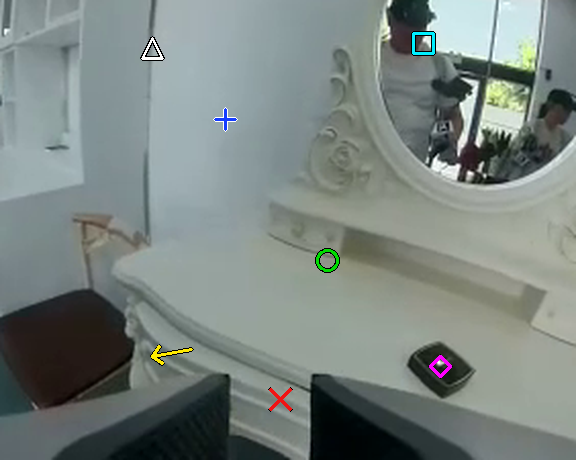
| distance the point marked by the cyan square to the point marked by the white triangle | 87.9 cm |
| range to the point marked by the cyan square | 57.5 cm |
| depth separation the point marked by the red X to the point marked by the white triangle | 58.7 cm |
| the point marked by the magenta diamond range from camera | 35.1 cm |
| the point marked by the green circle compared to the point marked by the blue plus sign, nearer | The point marked by the green circle |
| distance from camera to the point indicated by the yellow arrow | 42.5 cm |
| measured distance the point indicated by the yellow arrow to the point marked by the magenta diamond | 40.6 cm |
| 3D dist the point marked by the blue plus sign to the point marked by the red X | 76.2 cm |
